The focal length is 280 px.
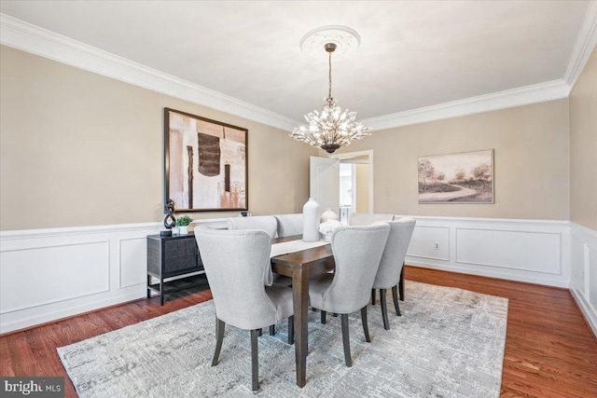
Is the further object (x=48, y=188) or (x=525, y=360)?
(x=48, y=188)

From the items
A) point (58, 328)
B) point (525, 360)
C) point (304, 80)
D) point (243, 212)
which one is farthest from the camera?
point (243, 212)

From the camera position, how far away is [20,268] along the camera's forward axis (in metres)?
2.42

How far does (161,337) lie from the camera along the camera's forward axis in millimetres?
2248

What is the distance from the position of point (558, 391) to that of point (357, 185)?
20.9 ft

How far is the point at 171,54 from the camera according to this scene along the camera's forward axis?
2865 millimetres

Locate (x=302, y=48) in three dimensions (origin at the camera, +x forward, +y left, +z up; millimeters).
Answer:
(2631, -40, 1426)

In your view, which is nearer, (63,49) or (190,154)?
(63,49)

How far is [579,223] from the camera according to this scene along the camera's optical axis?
2.96 metres

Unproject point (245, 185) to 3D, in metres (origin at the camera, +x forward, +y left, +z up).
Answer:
(4.36, 0.82, 0.20)

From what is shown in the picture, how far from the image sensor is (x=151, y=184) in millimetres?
3277

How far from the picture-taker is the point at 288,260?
179cm

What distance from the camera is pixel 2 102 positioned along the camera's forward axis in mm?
2316

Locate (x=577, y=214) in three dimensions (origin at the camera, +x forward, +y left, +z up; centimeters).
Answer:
(305, -305, -17)

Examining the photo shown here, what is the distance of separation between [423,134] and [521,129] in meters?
1.29

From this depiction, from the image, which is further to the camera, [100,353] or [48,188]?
[48,188]

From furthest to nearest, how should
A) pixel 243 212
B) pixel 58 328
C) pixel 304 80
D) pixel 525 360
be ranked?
pixel 243 212
pixel 304 80
pixel 58 328
pixel 525 360

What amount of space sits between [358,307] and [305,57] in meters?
2.43

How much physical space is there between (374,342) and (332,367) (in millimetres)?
488

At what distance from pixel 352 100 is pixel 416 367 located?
3.44 metres

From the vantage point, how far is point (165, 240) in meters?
3.02

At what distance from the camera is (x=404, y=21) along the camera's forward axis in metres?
2.30

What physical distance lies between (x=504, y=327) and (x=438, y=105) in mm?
3271
